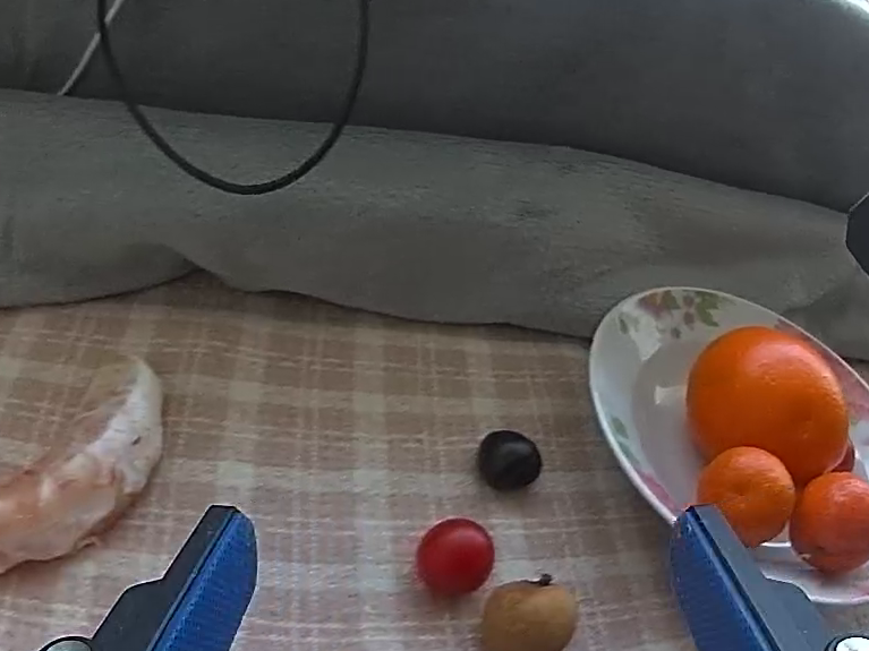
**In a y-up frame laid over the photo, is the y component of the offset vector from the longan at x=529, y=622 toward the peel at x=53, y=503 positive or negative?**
positive

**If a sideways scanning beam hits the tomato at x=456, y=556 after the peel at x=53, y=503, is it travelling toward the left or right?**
right

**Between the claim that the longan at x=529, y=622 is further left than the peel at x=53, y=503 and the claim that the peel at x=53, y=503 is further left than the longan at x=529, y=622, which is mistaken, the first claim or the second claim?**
the first claim

